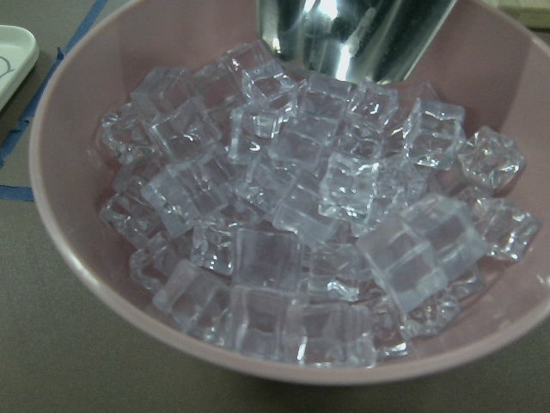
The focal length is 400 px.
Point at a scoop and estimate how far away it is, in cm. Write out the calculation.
Position in the image: (352, 40)
Edges: (265, 41), (430, 41)
Size in the image = 430 - 265 = 165 px
Real size ≈ 7.9 cm
Depth = focal length · real size / size in the image = 400 · 7.9 / 165 = 19.2 cm
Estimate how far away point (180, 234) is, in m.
0.169
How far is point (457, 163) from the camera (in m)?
0.187
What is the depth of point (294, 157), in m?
0.188
